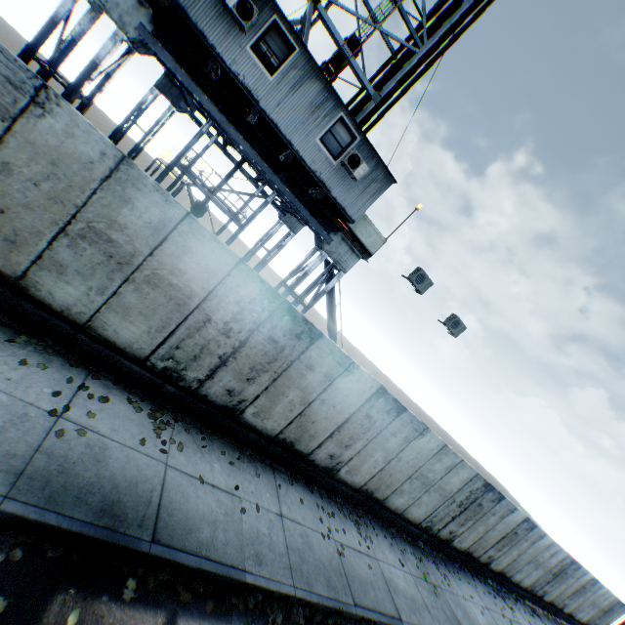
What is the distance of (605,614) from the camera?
22.0m

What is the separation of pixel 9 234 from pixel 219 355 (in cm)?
396

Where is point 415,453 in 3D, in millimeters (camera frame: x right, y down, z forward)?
(3196, 4378, 9695)

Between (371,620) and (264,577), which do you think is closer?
(264,577)

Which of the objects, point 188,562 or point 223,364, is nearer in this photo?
point 188,562

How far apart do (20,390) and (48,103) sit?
4.19m

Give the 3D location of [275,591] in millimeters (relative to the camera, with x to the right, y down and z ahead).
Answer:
(-635, 4837, 5422)

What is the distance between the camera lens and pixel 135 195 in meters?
5.21

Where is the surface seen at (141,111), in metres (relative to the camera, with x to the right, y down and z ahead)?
(-9.31, -10.91, 16.98)

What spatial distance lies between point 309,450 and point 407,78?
15.4m

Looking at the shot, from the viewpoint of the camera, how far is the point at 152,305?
596cm

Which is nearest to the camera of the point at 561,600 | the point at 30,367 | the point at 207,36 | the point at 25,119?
the point at 25,119

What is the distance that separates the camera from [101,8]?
773 centimetres

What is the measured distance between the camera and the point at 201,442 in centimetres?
672

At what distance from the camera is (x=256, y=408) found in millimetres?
7500

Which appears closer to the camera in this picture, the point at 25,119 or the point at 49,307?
the point at 25,119

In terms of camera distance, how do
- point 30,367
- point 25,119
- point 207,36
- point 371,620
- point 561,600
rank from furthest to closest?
1. point 561,600
2. point 207,36
3. point 371,620
4. point 30,367
5. point 25,119

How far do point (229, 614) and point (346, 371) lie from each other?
4822 mm

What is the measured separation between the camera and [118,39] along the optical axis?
8047mm

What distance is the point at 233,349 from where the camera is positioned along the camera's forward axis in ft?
22.1

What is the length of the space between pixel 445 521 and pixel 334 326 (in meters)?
10.4

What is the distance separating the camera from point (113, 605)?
12.3 feet

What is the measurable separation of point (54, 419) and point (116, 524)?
1808 mm
